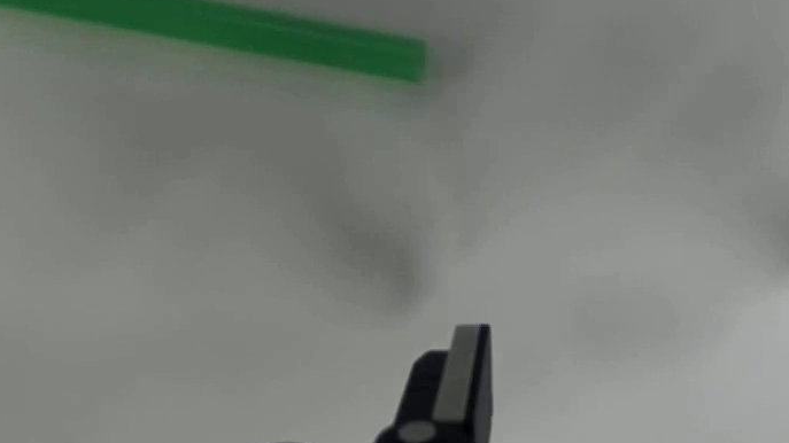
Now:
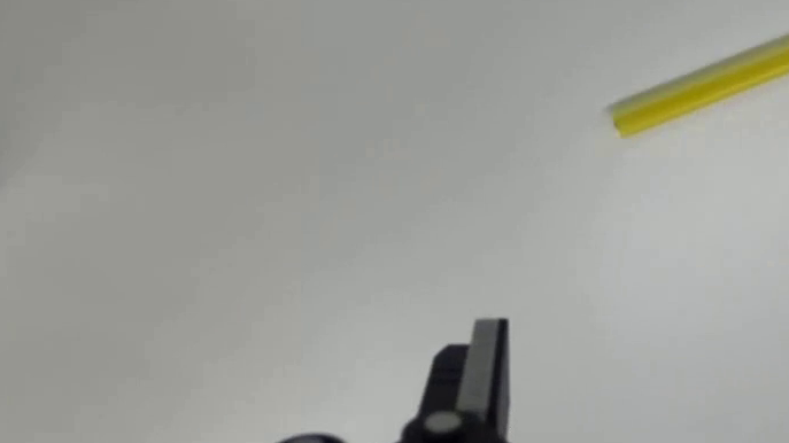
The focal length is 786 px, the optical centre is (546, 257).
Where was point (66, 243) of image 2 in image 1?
out of view
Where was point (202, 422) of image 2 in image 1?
out of view
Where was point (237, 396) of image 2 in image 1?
out of view
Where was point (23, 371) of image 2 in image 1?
out of view
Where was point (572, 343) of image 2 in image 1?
out of view
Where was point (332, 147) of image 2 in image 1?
out of view
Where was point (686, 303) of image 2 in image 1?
out of view
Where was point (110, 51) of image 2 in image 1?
out of view
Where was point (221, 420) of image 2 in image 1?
out of view
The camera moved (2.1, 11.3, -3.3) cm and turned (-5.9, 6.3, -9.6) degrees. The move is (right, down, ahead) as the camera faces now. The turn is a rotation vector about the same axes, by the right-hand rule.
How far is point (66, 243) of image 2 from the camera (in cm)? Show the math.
Same point in image 1: out of view, so can't triangulate
Depth ≈ 27.1 cm
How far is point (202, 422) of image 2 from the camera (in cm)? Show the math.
Same point in image 1: out of view, so can't triangulate
Depth ≈ 32.1 cm
